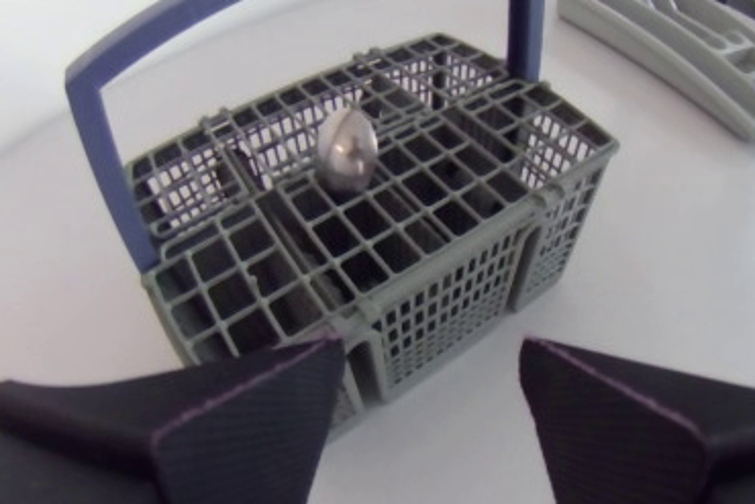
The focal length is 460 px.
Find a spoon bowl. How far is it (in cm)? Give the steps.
Pixel: (345, 143)
Edges: (340, 190), (355, 106)
Size in pixels = √((355 − 340)² + (190 − 106)²) = 85 px
True size ≈ 3.4 cm
Depth = focal length × true size ÷ size in pixels = 460 × 3.4 ÷ 85 = 18.4 cm
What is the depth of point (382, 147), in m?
0.212
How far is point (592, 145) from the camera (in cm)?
21.2
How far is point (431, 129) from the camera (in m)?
0.217
